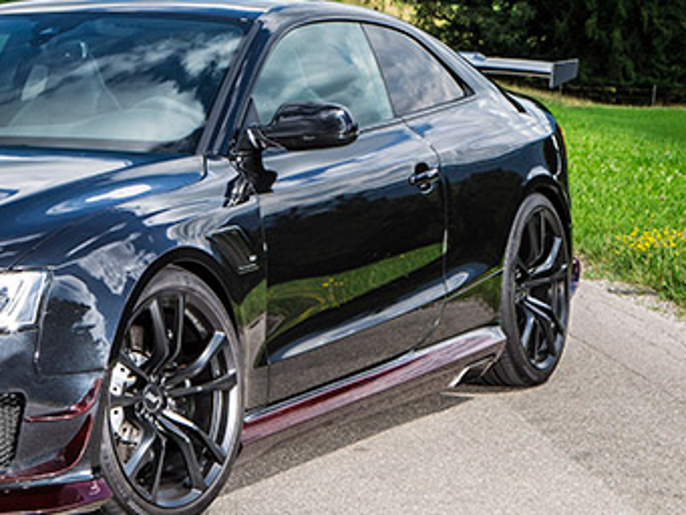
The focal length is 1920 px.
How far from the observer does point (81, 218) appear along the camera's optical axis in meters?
5.52

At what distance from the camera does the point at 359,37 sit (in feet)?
24.9

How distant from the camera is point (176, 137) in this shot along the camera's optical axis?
6.37 metres

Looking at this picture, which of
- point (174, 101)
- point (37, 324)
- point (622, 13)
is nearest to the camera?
point (37, 324)

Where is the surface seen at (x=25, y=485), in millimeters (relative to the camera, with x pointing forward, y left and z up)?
(5194, 863, -623)

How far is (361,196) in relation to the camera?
683 centimetres

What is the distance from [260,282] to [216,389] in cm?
43

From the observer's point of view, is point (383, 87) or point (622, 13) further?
point (622, 13)

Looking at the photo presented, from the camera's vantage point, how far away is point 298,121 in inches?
249

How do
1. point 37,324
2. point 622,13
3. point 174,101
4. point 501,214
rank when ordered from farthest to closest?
point 622,13 → point 501,214 → point 174,101 → point 37,324

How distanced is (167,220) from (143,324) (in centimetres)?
33

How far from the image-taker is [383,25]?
7914mm

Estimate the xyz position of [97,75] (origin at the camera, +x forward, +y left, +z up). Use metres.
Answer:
(6.71, 0.86, 0.64)

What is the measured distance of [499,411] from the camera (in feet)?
25.8

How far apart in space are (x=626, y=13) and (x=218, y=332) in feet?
229

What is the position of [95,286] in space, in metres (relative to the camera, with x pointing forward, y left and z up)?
(5.38, 0.70, -0.08)

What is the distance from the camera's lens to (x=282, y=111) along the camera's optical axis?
20.8 ft

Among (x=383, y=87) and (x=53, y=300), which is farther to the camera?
(x=383, y=87)

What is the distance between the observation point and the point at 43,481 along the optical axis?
5.23 m

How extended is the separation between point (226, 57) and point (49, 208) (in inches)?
55.1

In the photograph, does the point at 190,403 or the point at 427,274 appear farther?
the point at 427,274

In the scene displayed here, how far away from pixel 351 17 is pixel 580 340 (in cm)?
276

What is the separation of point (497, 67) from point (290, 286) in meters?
4.49
